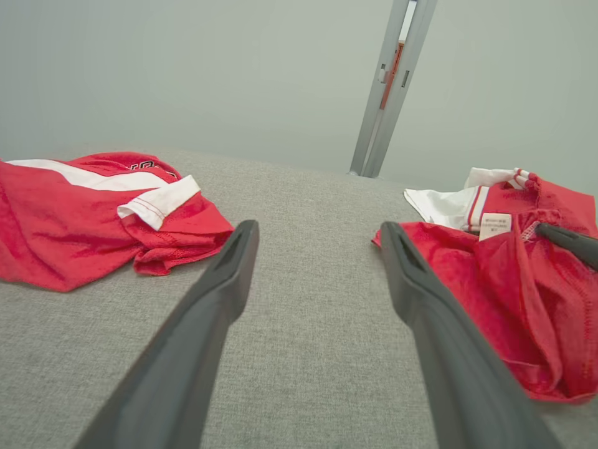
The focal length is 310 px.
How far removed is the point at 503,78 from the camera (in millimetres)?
649

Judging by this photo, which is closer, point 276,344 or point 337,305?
point 276,344

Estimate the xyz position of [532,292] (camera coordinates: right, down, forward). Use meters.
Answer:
(0.180, 0.053, 0.225)

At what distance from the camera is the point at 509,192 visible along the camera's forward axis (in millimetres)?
306

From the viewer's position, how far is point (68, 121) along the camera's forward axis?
0.730 meters

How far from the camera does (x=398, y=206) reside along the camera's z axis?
393mm

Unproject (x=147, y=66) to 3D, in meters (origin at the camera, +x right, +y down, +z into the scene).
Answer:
(-0.332, -0.349, 0.659)

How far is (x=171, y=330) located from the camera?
2.65 inches

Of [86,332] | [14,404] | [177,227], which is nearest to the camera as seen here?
[14,404]

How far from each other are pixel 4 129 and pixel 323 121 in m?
0.794

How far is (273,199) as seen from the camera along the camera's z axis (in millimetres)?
357

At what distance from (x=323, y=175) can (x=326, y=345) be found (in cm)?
28.7

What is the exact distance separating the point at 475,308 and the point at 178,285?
9.64 inches

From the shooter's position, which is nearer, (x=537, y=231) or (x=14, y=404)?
(x=14, y=404)

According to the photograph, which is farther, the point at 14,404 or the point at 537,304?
the point at 537,304

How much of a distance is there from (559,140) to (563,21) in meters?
0.279

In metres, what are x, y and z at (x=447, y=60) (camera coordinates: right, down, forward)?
(0.324, -0.359, 0.632)

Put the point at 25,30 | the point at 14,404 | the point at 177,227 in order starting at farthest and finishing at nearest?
the point at 25,30, the point at 177,227, the point at 14,404

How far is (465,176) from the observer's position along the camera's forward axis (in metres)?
0.788

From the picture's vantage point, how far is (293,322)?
8.90 inches

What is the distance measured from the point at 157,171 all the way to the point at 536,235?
37.0cm

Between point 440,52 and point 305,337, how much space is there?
67.7cm

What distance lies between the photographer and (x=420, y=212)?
0.383 meters
